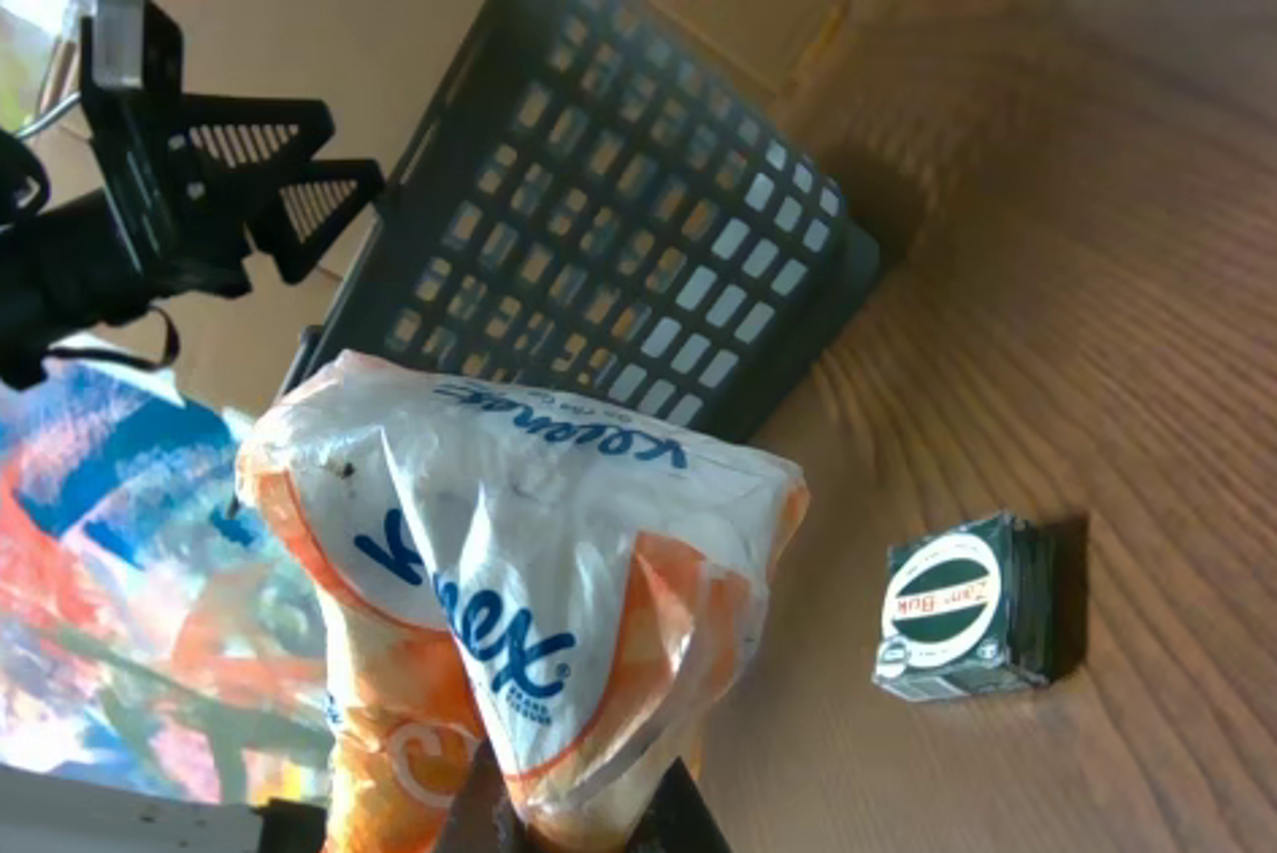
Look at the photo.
more distant: the dark green Zam-Buk box or the basket: The basket.
width of the dark green Zam-Buk box: 62 mm.
the orange-and-white packet at (534, 537) to the basket at (618, 255) dist: 450 mm.
